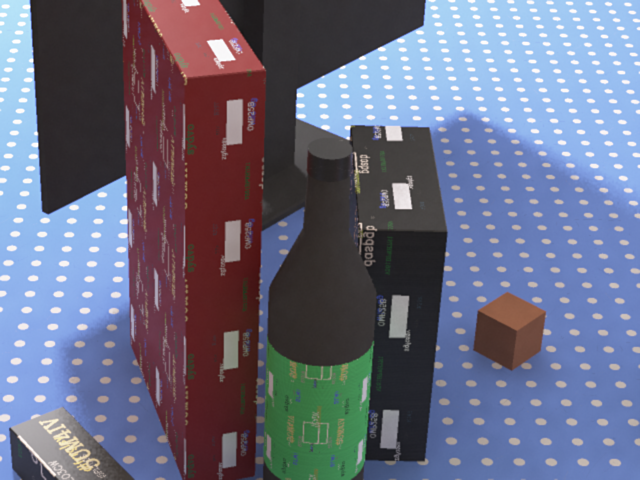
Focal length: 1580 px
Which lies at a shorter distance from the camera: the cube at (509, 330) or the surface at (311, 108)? the cube at (509, 330)
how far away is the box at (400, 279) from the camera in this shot 1.15 m
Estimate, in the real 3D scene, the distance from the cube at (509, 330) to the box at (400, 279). 0.22 m
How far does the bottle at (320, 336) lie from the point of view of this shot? 1.08 m
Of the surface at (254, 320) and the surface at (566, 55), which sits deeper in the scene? the surface at (566, 55)
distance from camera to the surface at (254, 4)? 1.49 m
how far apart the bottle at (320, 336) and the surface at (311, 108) 0.71 m
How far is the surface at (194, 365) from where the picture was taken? 1.14 m
